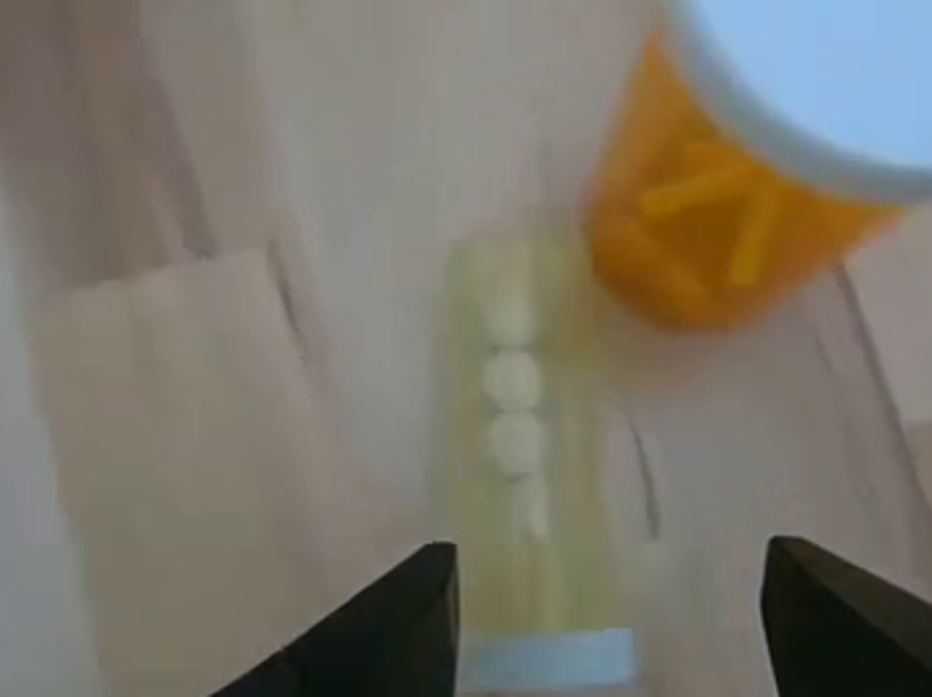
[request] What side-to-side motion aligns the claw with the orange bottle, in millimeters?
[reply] right by 19
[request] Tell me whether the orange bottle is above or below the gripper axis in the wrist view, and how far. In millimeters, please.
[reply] up by 59
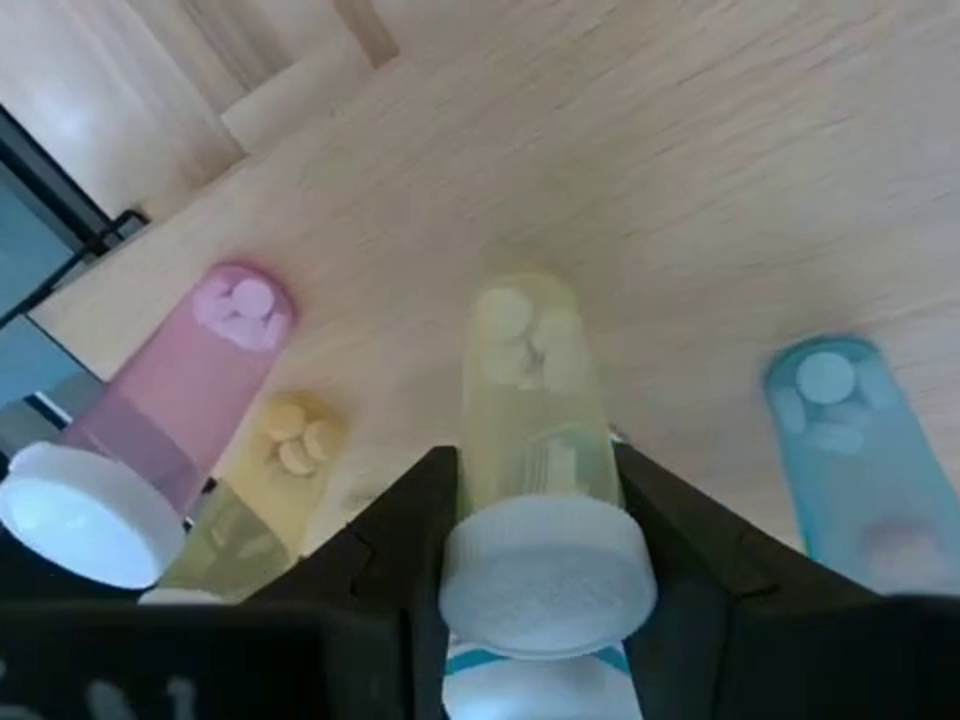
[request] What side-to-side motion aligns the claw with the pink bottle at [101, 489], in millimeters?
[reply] left by 62
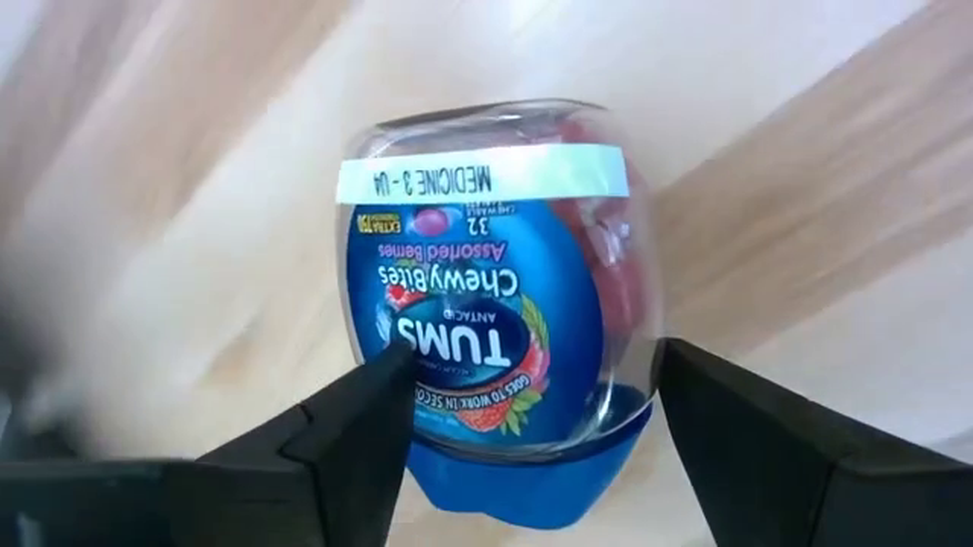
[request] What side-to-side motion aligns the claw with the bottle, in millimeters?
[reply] left by 9
